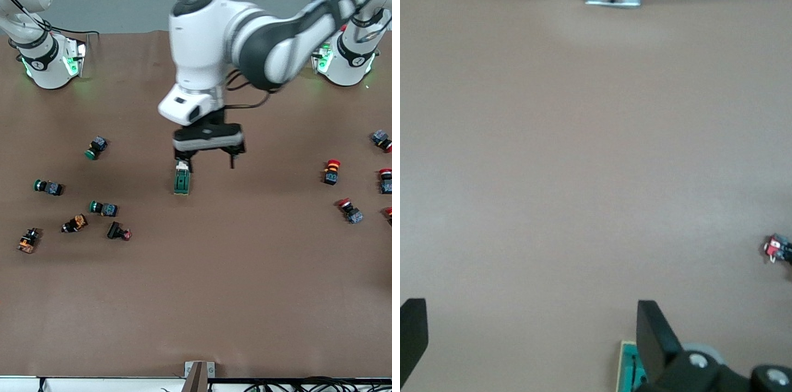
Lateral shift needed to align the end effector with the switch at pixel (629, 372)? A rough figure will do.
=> From here, 9 centimetres to the right.
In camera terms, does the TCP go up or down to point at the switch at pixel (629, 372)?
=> Looks like down.
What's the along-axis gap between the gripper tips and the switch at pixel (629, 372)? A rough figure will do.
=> 22 centimetres ahead.
